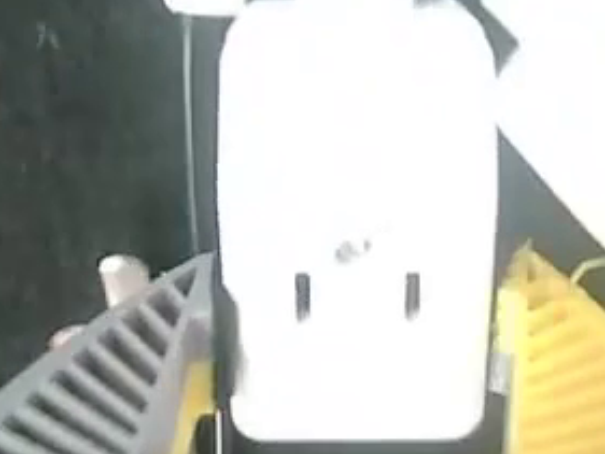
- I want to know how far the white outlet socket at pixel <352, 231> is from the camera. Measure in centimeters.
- approximately 10.4 cm
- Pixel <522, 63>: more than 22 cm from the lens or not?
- no
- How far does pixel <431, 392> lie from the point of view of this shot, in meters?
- approximately 0.111 m
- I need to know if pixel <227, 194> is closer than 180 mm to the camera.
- yes
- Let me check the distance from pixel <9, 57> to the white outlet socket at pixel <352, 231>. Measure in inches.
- approximately 1.8 in
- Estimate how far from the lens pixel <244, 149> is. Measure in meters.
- approximately 0.101 m
